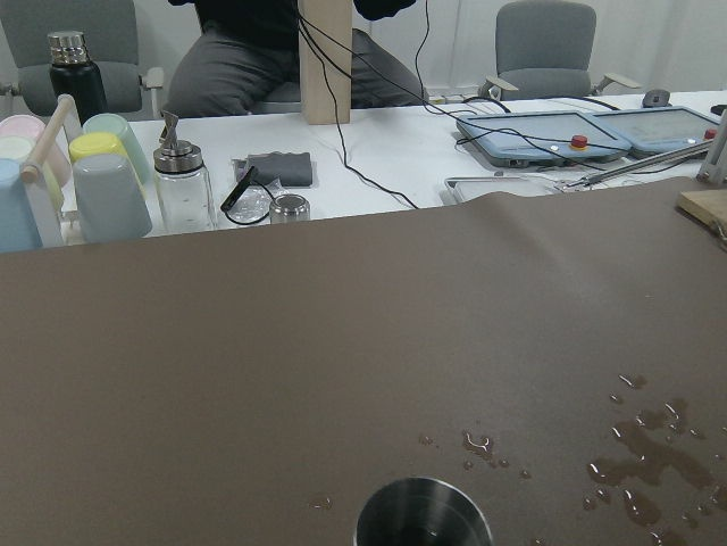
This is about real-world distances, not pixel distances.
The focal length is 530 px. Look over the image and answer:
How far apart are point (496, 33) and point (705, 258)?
173.9cm

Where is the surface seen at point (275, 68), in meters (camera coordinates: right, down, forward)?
(-0.231, -0.539, 1.375)

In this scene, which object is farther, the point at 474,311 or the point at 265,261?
the point at 265,261

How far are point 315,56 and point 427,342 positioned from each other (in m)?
0.824

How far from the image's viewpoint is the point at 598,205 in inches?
25.60

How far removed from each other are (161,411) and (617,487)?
11.82 inches

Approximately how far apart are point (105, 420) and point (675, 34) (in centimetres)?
284.6

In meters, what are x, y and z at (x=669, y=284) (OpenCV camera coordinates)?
(0.298, 0.009, 0.514)

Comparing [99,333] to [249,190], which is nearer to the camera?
[99,333]

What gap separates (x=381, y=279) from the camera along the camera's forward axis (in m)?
0.501

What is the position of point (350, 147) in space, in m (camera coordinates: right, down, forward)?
(-0.027, -0.256, 1.050)

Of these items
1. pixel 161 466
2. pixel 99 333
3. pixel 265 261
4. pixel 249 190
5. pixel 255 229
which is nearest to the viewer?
pixel 161 466

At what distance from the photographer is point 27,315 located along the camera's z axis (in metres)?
0.436

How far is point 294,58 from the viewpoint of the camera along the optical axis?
4.600 feet

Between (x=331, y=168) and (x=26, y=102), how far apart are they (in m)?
1.502

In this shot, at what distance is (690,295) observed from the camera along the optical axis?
50.1 cm

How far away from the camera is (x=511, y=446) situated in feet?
1.147

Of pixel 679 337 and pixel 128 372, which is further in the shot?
pixel 679 337

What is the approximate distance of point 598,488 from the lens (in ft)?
1.069

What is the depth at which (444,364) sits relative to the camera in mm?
411

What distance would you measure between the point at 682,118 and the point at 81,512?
135.8cm

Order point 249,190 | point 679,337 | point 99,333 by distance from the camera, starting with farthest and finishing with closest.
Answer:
point 249,190 > point 679,337 > point 99,333

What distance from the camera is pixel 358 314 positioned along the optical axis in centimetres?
45.6
